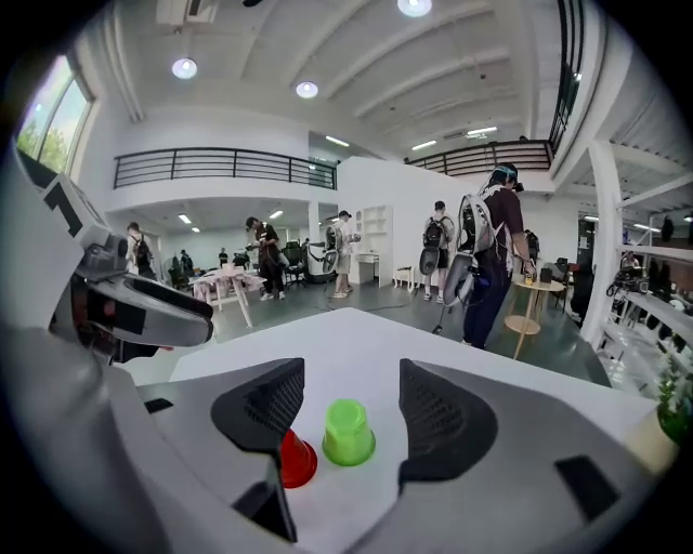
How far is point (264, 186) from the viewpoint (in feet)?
13.870

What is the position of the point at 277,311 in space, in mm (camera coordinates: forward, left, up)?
(3173, 1454, -626)

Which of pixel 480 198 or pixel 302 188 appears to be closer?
pixel 480 198

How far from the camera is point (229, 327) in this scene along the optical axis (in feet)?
8.145

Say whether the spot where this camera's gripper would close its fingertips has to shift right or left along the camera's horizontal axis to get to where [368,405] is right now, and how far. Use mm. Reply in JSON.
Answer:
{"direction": "right", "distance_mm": 45}

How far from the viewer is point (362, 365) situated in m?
0.392

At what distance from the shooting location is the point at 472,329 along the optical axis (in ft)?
4.718

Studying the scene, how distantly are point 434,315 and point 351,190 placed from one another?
4.814m

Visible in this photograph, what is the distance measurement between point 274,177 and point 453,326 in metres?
5.938

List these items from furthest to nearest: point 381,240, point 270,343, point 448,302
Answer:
point 381,240
point 448,302
point 270,343

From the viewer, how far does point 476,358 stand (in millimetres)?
345

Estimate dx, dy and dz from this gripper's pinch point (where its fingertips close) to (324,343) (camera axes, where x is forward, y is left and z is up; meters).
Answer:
(0.384, 0.070, -0.144)

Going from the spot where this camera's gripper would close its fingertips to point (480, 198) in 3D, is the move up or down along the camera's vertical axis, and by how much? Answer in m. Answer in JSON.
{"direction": "up", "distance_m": 0.743}

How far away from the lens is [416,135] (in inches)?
256.99

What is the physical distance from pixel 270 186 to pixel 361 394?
5625 mm

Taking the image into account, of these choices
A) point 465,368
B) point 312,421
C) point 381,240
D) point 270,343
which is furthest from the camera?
point 381,240

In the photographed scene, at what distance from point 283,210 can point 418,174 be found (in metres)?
4.745

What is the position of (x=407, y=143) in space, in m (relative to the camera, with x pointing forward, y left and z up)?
(7.211, -3.215, 7.540)

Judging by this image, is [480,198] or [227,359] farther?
[480,198]

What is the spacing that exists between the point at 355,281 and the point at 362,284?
235 millimetres

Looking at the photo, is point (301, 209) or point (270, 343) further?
point (301, 209)

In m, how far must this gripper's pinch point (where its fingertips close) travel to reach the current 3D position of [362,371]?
0.314

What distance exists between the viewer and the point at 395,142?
7.234m

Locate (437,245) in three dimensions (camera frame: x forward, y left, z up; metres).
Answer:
(2.968, -1.745, 0.696)

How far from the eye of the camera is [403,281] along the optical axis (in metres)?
4.576

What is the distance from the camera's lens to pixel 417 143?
23.240 feet

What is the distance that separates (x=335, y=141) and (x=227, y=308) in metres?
7.197
